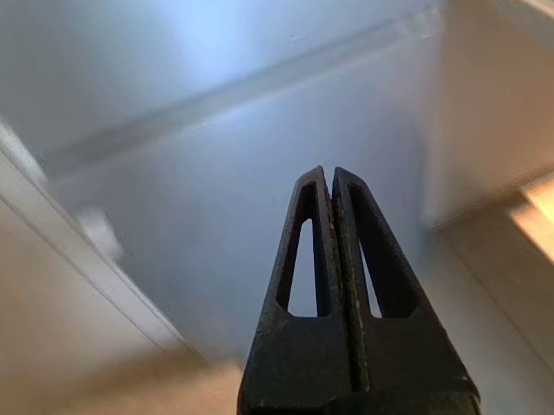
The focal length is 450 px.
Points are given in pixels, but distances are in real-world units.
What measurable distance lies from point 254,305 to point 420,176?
46.3 cm

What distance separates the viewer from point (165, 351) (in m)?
1.185

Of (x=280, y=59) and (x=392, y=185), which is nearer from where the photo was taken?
(x=280, y=59)

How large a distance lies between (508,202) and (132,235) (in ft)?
3.763

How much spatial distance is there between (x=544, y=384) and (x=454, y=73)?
77.0cm

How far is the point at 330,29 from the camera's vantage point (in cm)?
61.6

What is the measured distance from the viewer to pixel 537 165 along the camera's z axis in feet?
4.098

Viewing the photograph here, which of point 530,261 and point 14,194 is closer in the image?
point 14,194

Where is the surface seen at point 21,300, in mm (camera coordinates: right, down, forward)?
(-479, 176, 863)

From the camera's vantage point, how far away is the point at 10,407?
1089 mm

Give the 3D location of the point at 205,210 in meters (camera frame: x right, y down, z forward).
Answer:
(-0.118, 0.005, 0.761)

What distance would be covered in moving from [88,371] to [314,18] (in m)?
0.966

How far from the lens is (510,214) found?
134.0cm

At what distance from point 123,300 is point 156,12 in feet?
2.150

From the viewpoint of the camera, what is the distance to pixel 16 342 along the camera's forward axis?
932mm

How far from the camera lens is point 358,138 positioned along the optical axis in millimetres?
784

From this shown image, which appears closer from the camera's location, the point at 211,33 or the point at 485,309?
the point at 211,33

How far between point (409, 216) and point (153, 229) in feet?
1.900

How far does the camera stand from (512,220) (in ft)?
4.342

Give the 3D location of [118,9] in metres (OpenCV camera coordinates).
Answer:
(-0.176, -0.220, 0.499)

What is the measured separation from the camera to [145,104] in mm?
590
